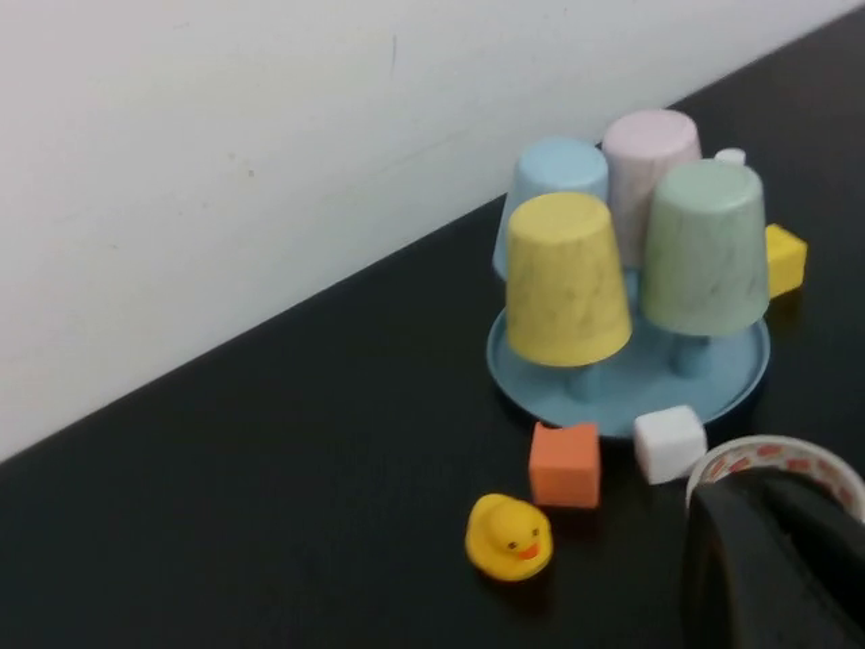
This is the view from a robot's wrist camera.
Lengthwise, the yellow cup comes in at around 4.2 inches.
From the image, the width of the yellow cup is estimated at 2.7 inches.
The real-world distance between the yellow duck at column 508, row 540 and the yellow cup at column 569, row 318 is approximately 5.4 inches.
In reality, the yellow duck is 2.0 inches wide.
